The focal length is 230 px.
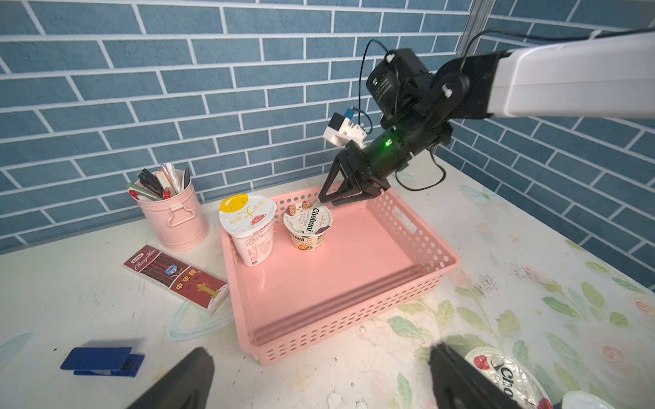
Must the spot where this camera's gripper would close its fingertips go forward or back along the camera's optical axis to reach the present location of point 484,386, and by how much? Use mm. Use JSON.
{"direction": "back", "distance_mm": 29}

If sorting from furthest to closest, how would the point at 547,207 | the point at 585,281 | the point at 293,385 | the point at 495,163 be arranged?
1. the point at 495,163
2. the point at 547,207
3. the point at 585,281
4. the point at 293,385

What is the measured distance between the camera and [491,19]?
57.8cm

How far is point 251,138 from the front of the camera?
53.6 centimetres

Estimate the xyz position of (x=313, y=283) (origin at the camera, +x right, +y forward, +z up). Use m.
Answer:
(-0.011, 0.403, -0.106)

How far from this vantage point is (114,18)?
342 mm

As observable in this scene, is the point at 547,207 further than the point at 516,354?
Yes

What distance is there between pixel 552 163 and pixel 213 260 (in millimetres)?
792

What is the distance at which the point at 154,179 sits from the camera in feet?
1.36

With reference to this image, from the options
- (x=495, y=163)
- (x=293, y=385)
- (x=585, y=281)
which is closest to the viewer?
(x=293, y=385)

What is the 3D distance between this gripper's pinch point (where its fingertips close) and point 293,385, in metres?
0.26

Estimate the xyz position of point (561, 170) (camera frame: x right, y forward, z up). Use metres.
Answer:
(0.567, 0.537, 0.107)

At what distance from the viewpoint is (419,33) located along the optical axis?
563 mm

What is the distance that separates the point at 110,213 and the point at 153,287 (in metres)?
0.24

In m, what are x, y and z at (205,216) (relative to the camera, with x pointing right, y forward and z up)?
(-0.256, 0.511, 0.005)

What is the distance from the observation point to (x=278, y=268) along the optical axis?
42.2 centimetres

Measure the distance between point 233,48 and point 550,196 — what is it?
78.5cm

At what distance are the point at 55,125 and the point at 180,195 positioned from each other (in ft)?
0.78

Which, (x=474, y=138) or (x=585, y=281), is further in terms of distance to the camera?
(x=474, y=138)

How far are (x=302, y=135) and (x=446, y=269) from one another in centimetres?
43.6

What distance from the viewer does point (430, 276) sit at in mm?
337

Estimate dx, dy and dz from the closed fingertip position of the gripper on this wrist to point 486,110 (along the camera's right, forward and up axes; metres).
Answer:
(0.175, 0.145, 0.157)

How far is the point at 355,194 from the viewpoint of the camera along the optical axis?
13.82 inches

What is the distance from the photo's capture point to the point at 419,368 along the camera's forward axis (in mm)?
322

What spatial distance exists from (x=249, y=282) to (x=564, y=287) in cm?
58.3

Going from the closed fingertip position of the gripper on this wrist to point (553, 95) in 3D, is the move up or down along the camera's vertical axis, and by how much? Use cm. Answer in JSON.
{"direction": "up", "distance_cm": 15.5}

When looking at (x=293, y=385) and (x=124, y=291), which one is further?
(x=124, y=291)
